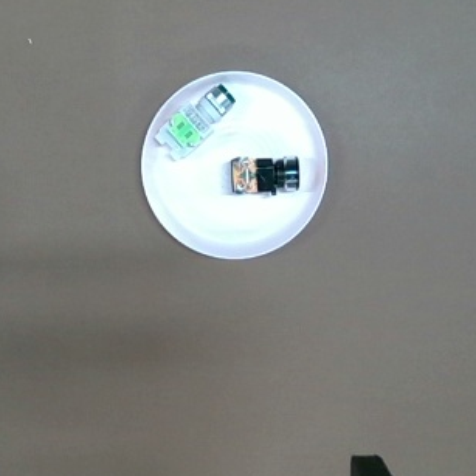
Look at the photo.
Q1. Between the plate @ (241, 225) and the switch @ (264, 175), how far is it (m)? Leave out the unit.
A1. 0.059

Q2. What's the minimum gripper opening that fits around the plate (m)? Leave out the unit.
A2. 0.185

